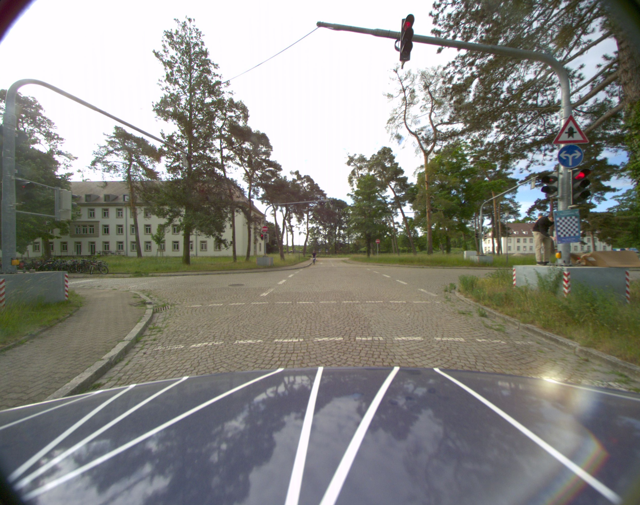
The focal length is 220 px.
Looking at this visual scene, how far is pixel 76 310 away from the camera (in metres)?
6.39

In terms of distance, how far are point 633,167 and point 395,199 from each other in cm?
2982

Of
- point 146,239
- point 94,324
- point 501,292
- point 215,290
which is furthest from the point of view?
point 146,239

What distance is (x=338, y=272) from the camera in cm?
1855

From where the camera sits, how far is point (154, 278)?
15.3 m

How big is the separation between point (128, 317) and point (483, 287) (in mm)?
11164

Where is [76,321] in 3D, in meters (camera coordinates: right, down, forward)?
(-6.09, 1.66, 5.60)

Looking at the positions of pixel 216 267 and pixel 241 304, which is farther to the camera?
pixel 216 267

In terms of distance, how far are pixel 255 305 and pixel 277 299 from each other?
38.6 inches

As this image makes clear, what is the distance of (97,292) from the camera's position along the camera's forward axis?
33.5ft

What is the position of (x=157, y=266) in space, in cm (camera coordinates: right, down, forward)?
(-1389, 95, 1903)

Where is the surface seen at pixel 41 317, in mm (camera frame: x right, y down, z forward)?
(-6717, 1512, 5402)

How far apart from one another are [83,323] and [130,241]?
5398cm

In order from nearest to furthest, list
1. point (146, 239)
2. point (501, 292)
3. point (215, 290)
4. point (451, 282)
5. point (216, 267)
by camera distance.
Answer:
point (501, 292) → point (215, 290) → point (451, 282) → point (216, 267) → point (146, 239)

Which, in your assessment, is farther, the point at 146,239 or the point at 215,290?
the point at 146,239

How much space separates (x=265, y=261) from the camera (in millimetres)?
22599

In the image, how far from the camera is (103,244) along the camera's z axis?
47.2 m

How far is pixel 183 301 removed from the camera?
8275mm

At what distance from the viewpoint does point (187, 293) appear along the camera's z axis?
966 centimetres

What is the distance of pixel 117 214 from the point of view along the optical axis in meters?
47.0

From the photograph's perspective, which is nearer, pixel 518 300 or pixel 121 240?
pixel 518 300

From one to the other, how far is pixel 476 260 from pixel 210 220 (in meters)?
25.2

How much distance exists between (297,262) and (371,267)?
452 inches
